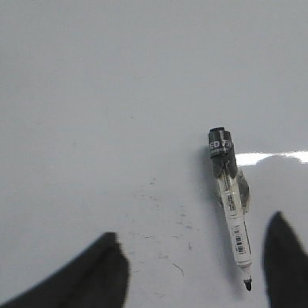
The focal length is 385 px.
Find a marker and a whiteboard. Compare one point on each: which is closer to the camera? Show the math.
Marker: at (232, 206), depth: about 31.9 cm
Whiteboard: at (63, 94), depth: about 35.1 cm
Compare the depths: 31.9 < 35.1
Closer: marker
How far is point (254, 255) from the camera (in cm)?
34.3
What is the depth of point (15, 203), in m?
0.348
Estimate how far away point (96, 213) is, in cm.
34.6
